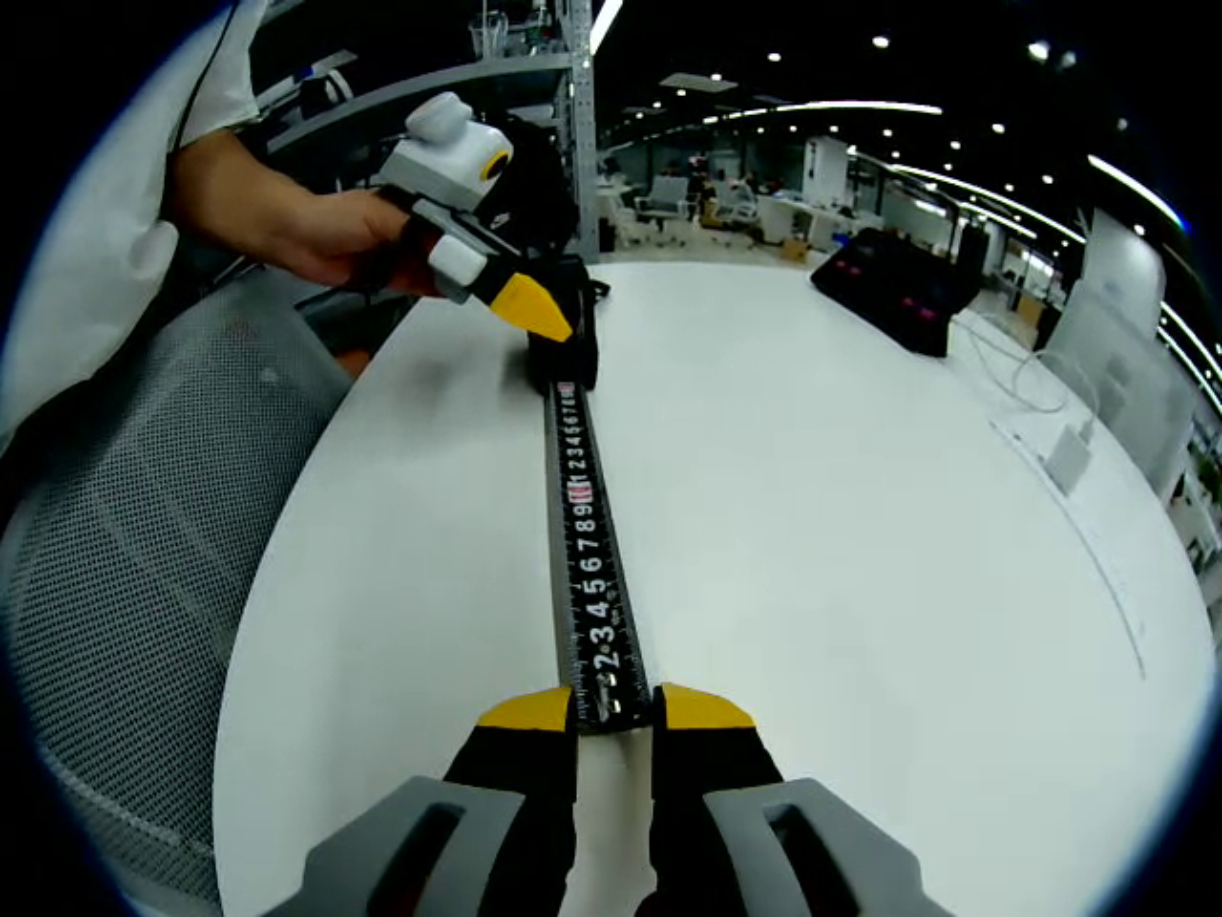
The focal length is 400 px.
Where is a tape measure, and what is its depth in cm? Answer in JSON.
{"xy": [600, 650], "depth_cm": 12.4}
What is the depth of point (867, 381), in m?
0.280
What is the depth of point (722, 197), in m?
4.148
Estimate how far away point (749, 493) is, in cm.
19.1
